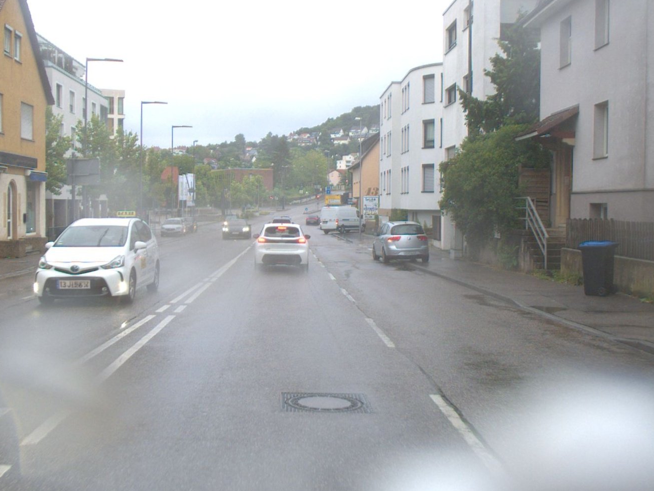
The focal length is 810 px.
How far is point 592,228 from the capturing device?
19.3 m

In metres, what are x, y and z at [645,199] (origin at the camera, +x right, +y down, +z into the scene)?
(7.46, -1.03, 19.38)

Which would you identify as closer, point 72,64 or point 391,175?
point 391,175

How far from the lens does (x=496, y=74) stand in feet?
96.6

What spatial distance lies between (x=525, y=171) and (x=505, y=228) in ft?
6.34

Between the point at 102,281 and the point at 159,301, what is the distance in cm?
130

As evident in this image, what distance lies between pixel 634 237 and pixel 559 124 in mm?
7492

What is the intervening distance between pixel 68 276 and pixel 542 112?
709 inches

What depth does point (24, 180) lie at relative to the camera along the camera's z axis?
110 feet

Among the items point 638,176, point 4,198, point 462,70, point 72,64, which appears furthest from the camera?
point 72,64

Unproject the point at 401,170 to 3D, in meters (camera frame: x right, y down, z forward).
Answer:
(5.62, -5.43, 61.37)

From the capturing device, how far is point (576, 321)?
521 inches

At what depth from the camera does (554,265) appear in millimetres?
22867

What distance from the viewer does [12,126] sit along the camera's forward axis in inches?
1250

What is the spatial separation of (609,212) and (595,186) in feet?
4.13

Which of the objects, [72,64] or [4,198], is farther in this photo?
[72,64]

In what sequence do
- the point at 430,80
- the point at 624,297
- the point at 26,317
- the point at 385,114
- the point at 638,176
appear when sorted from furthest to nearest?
the point at 385,114 > the point at 430,80 > the point at 638,176 > the point at 624,297 > the point at 26,317

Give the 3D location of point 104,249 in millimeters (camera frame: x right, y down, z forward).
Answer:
(-4331, 68, 15584)

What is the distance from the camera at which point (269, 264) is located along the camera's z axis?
24.3 m

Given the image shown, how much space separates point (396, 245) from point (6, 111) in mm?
15986

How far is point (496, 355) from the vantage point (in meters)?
9.82

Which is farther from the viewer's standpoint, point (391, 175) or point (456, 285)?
point (391, 175)

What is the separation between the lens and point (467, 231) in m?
29.4
